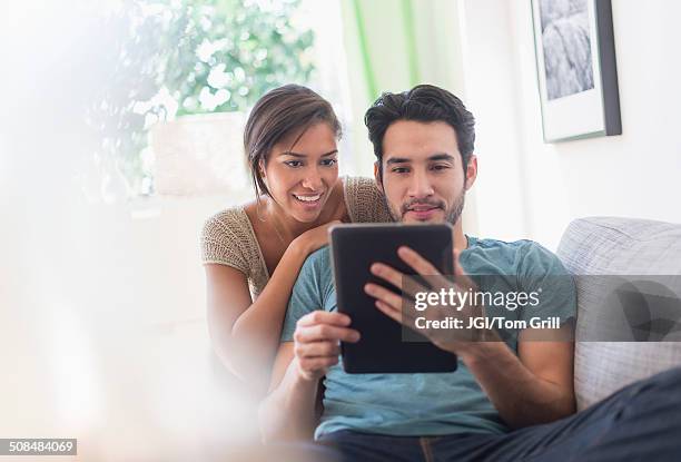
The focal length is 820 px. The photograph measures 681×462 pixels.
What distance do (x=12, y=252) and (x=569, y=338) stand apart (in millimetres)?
2310

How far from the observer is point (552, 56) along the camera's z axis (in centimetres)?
264

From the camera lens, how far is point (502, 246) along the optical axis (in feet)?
5.60

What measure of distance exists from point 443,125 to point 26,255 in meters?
2.04

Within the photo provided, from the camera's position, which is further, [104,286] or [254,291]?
[104,286]

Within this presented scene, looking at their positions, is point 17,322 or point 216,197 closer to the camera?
point 17,322

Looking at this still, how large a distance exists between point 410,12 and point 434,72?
292 millimetres

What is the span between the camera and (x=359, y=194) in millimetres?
2092

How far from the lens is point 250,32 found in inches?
174

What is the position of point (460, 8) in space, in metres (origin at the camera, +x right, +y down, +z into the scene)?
(0.48, -0.89, 3.27)

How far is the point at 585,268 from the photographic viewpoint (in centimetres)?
154

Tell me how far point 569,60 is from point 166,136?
1.95 meters

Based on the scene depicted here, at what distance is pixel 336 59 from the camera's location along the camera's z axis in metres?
3.71

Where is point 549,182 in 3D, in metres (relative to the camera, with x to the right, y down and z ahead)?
(0.73, -0.17, 2.87)

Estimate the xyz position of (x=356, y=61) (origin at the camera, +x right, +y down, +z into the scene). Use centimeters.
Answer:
(7, -75, 362)

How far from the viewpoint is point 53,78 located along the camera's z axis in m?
3.63

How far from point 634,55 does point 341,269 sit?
1214 mm

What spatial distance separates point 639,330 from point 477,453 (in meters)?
0.33

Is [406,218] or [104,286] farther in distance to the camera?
[104,286]

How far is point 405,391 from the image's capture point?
1.47 metres

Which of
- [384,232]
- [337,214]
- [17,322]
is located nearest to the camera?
[384,232]

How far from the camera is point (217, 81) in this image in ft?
14.5

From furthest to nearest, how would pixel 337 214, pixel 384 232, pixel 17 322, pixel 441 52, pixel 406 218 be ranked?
pixel 441 52
pixel 17 322
pixel 337 214
pixel 406 218
pixel 384 232
